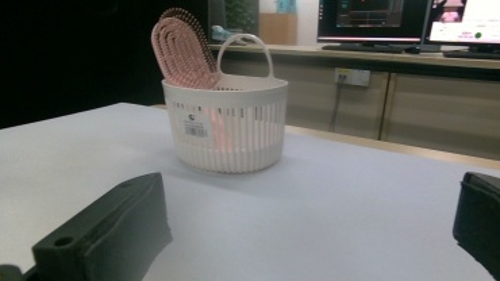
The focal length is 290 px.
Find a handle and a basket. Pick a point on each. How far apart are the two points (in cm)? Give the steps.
Handle: pixel (237, 37), depth ≈ 39.4 cm
Basket: pixel (229, 118), depth ≈ 32.1 cm
Offset in the image plane ≈ 12.0 cm
Depth offset = 39.4 - 32.1 = 7.3 cm
Total distance = √(offset in the image plane² + depth offset²) = √(12.0² + 7.3²) = 14.0 cm
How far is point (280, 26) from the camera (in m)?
4.30
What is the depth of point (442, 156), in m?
0.49
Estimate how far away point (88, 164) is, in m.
0.38
